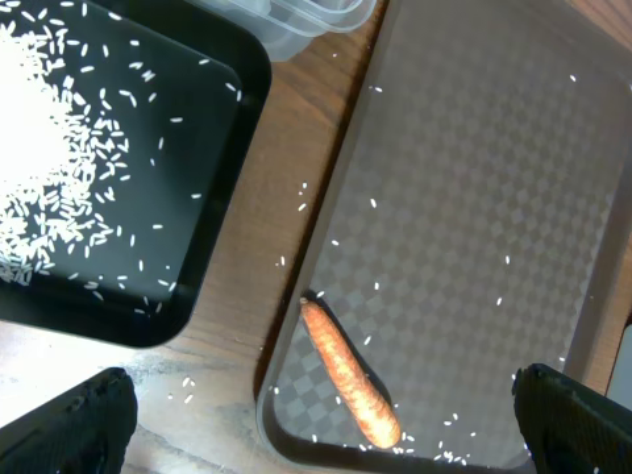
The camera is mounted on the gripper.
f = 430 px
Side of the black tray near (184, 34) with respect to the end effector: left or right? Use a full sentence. Measured against the claw, the black tray near (184, 34) lies left.
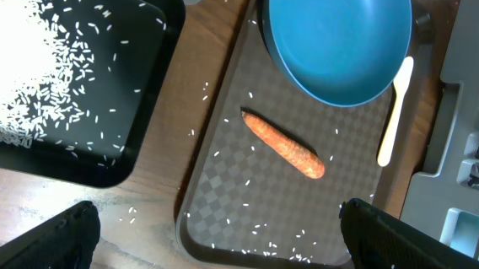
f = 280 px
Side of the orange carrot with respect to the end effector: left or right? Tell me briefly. Measured against the claw, the orange carrot lies right.
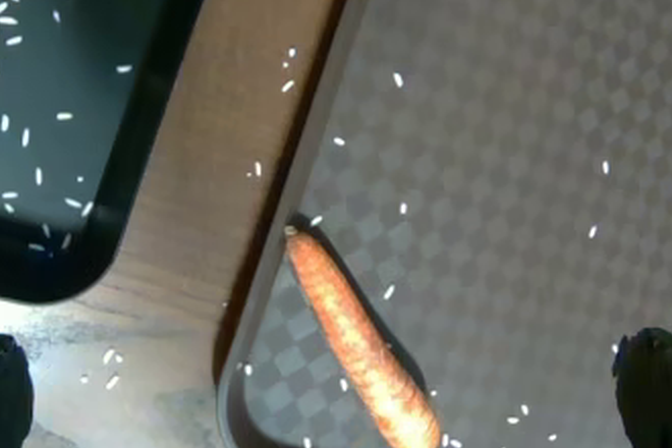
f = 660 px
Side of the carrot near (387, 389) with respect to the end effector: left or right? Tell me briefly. Measured against the claw, the carrot lies right.
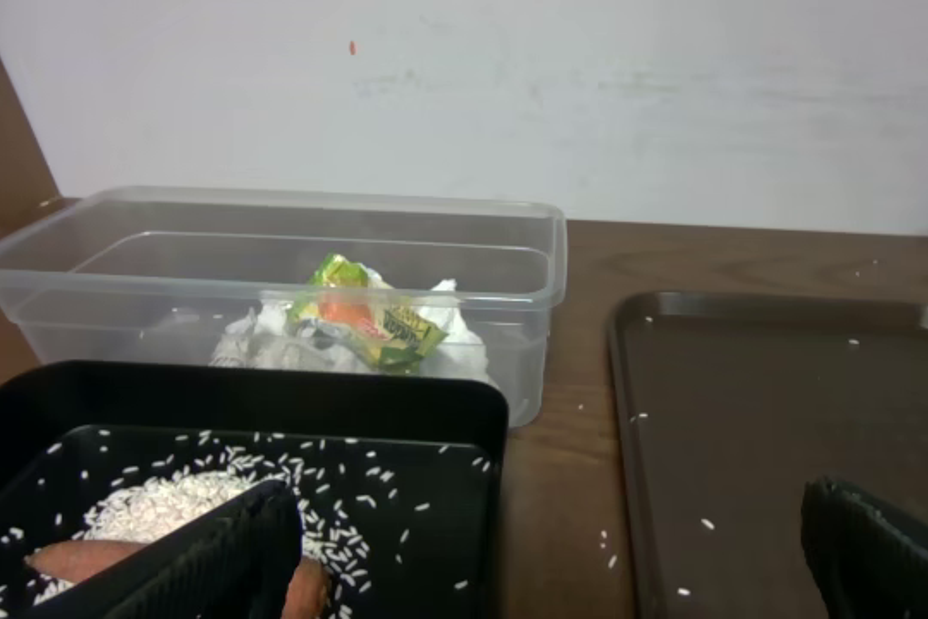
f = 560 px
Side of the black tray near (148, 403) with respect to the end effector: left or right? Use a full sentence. Measured against the claw, the black tray near (148, 403) lies left.
